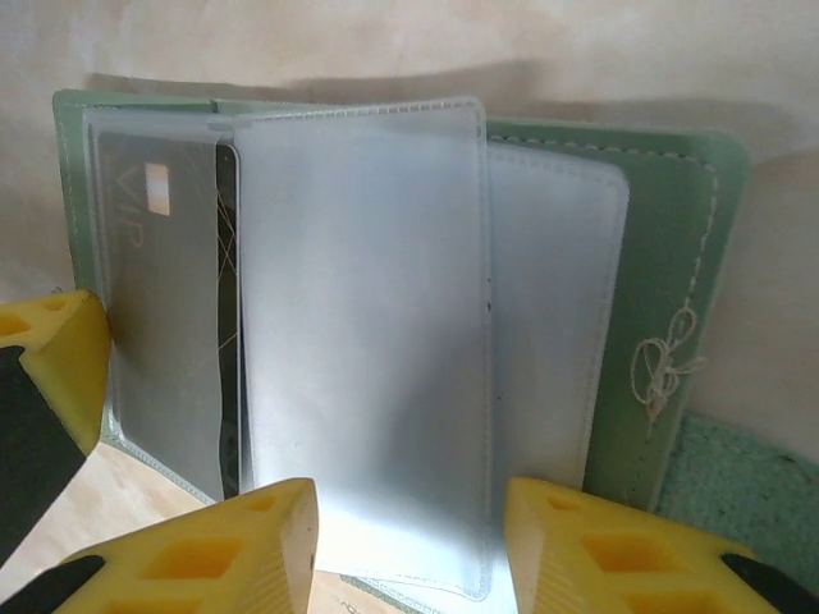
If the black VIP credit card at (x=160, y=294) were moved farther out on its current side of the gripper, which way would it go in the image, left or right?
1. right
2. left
2
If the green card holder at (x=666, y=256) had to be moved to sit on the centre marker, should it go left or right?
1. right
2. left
2
